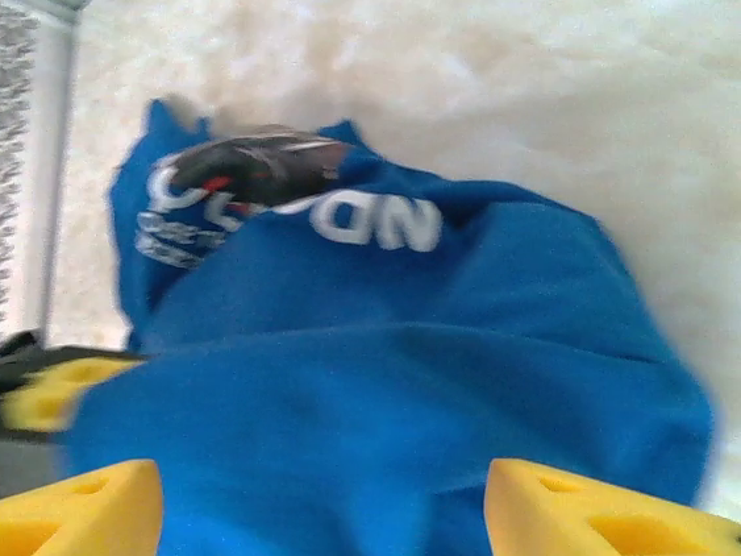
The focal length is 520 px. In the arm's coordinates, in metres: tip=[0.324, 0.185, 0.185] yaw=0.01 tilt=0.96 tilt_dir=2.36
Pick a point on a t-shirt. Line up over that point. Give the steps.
T-shirt: at (399, 403)
Spot straight below the gripper: (475, 453)
Error right in the image ≈ -0.014 m
Error up in the image ≈ 0.012 m
Image right, in the arm's axes = (cos(yaw), sin(yaw)) = (cos(0.01), sin(0.01)) = (1.000, 0.010)
Image up, in the arm's axes = (-sin(yaw), cos(yaw)) = (-0.010, 1.000)
Move = error right · image right + error up · image up = -0.014 · (1.000, 0.010) + 0.012 · (-0.010, 1.000) = (-0.014, 0.012) m
New position = tip + move = (0.324, 0.185) + (-0.014, 0.012) = (0.310, 0.197) m
Distance to move = √((-0.014)² + 0.012²) = 0.018 m
Lined up before the move (within 0.02 m)? 0.018 < 0.02, so yes
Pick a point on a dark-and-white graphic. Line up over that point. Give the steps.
Dark-and-white graphic: at (254, 166)
Spot straight below the gripper: (475, 453)
Error right in the image ≈ -0.152 m
Error up in the image ≈ 0.138 m
Image right, in the arm's axes = (cos(yaw), sin(yaw)) = (cos(0.01), sin(0.01)) = (1.000, 0.010)
Image up, in the arm's axes = (-sin(yaw), cos(yaw)) = (-0.010, 1.000)
Move = error right · image right + error up · image up = -0.152 · (1.000, 0.010) + 0.138 · (-0.010, 1.000) = (-0.153, 0.136) m
New position = tip + move = (0.324, 0.185) + (-0.153, 0.136) = (0.171, 0.321) m
Distance to move = √((-0.153)² + 0.136²) = 0.205 m
Lined up before the move (within 0.02 m)? 0.205 ≥ 0.02, so no
